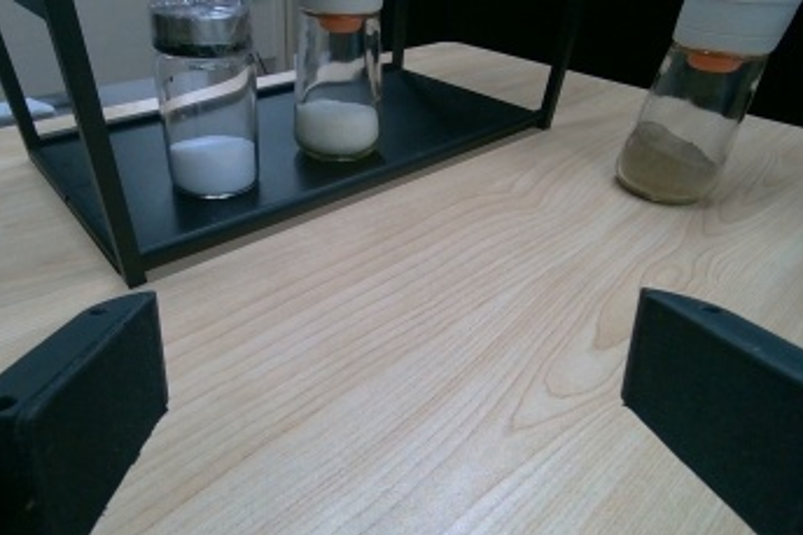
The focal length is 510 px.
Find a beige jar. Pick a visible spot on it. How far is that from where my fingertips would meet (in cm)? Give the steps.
Where the fingertips would meet: pixel (384, 314), depth ≈ 11.4 cm
Beige jar: pixel (696, 115), depth ≈ 34.8 cm
Ahead = object depth - fingertip depth = 34.8 - 11.4 = 23.4 cm
Right of the fingertips ≈ 23.7 cm
Down from the fingertips ≈ -12.2 cm
Distance = √(ahead² + right² + down²) = √(23.4² + 23.7² + (-12.2)²) = 35.5 cm
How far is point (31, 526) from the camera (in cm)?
6.3
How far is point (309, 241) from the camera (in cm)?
33.5
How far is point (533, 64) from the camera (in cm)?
72.4
